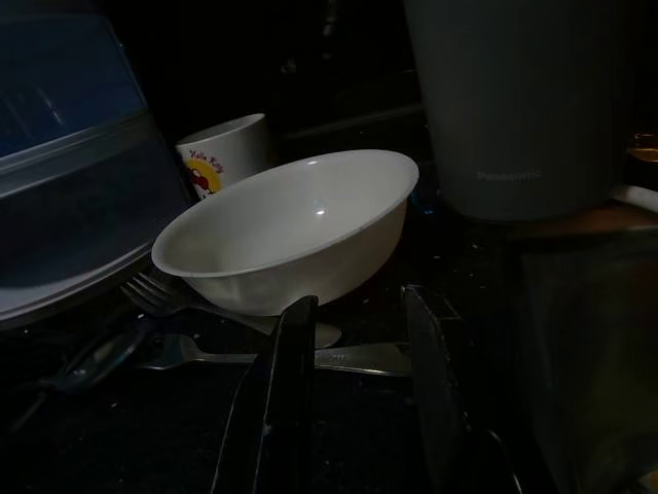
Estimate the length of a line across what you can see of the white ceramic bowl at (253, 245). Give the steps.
Actual span ≈ 12.7 cm
Opposite edges: (160, 269), (406, 208)
Apparent span = sqrt((406 - 160)^2 + (269 - 208)^2) = 253 px
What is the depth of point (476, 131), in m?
0.236
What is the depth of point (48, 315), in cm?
31.7
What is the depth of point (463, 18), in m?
0.209
